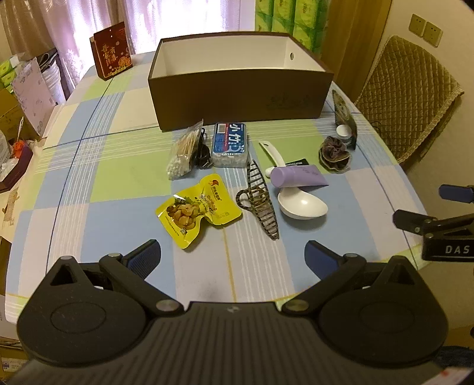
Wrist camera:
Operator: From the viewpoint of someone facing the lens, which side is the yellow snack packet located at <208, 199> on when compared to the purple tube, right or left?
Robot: right
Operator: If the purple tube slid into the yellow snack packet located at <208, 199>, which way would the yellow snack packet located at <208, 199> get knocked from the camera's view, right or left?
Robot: left
